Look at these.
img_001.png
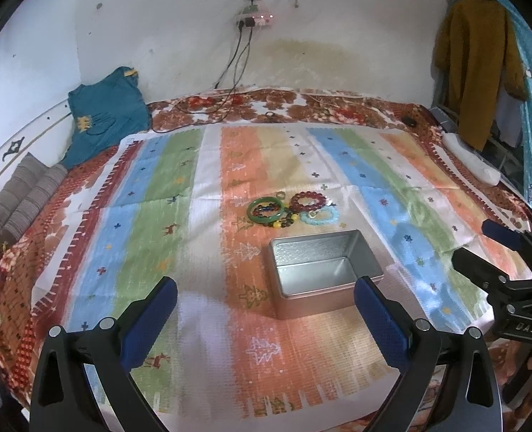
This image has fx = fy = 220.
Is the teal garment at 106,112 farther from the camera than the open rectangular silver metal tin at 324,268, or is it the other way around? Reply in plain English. Farther: the teal garment
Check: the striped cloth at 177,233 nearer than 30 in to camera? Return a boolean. true
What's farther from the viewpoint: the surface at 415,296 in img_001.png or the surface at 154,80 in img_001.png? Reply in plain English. The surface at 154,80 in img_001.png is the farther one.
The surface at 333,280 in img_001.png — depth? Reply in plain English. Somewhere near 12.0 in.
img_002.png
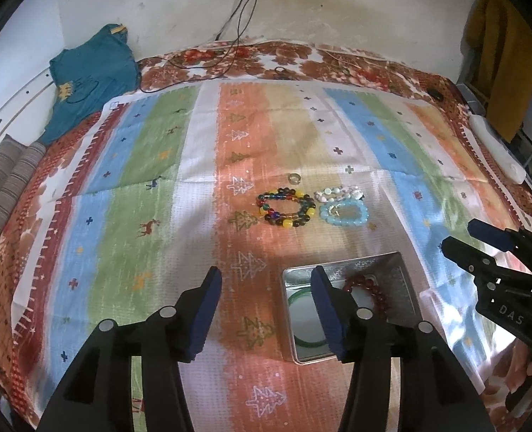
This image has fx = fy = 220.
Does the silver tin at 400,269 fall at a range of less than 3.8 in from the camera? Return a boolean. false
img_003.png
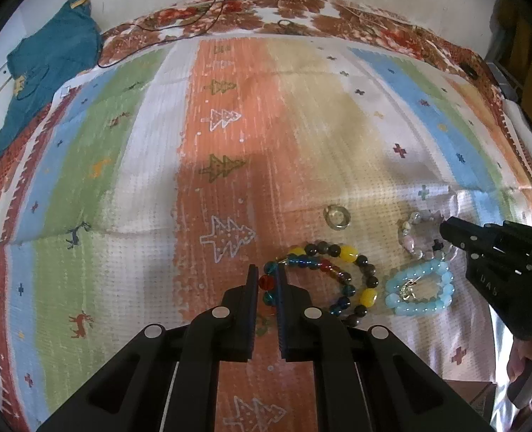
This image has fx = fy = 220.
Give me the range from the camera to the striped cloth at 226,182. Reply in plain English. It's roughly 6.8 in from the lens.
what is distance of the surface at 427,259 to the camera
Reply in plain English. Maybe 5.8 in.
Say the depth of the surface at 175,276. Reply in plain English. Looks like 5.5 in.
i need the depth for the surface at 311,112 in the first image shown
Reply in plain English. That's 33.3 in.
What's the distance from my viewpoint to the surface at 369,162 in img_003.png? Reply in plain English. Roughly 7.3 in from the viewpoint.
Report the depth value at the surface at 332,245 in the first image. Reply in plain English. 12.3 in or so.
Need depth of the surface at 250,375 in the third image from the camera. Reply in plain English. Approximately 4.4 in.
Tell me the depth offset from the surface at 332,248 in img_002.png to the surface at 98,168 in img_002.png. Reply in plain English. It's 2.7 in farther away.
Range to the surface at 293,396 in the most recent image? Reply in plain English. About 4.2 in from the camera.
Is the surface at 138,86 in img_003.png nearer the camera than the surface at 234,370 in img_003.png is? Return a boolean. false
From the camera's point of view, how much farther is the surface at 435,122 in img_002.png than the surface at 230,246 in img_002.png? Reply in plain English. 11.2 in behind.
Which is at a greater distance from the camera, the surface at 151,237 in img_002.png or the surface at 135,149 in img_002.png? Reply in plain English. the surface at 135,149 in img_002.png
